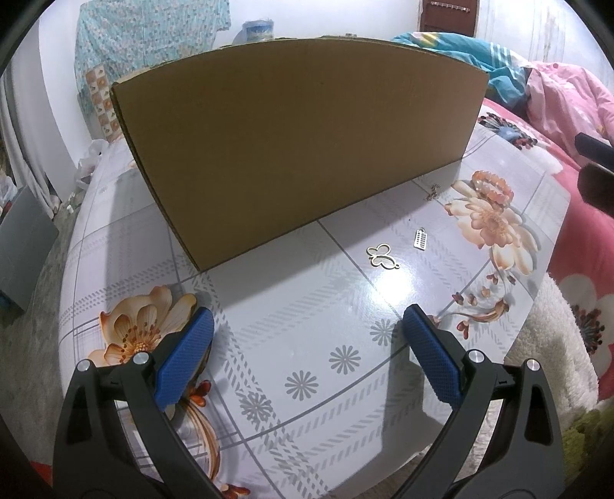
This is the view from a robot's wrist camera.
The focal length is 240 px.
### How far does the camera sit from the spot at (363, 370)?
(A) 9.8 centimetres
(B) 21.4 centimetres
(A)

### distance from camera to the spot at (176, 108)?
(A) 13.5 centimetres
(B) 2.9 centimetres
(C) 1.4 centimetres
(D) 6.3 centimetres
(D)

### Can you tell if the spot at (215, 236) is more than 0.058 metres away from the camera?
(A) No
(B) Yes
(B)

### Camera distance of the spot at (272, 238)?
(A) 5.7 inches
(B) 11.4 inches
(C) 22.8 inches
(A)

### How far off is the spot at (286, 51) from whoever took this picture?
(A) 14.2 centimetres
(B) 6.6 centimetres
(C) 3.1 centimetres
(B)

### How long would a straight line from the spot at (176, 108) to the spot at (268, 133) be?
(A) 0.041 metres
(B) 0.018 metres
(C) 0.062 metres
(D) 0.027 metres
(A)

